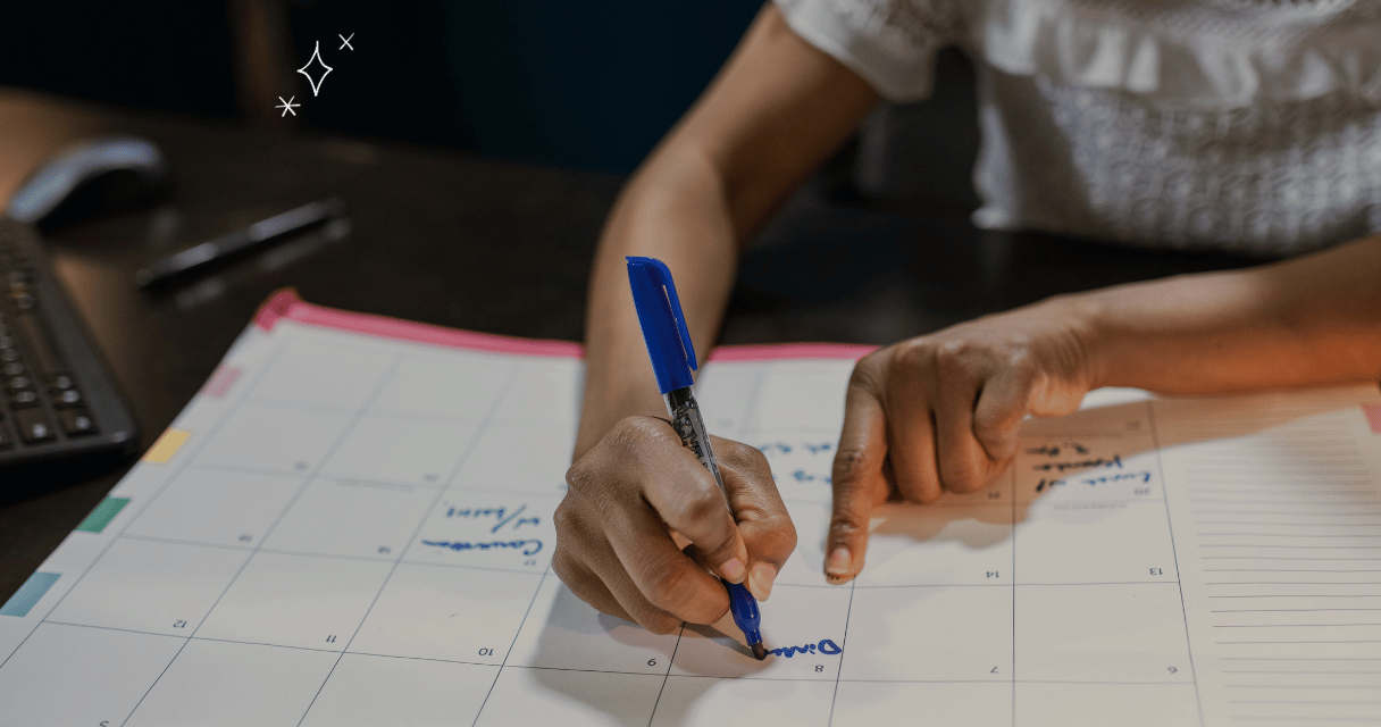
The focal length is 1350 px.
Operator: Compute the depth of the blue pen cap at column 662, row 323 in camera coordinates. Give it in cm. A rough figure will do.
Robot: 46 cm
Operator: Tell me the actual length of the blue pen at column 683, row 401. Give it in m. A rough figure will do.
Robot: 0.14 m
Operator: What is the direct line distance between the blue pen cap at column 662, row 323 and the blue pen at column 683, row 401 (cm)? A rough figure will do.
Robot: 3 cm
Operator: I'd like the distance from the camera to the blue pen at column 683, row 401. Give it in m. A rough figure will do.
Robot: 0.46 m
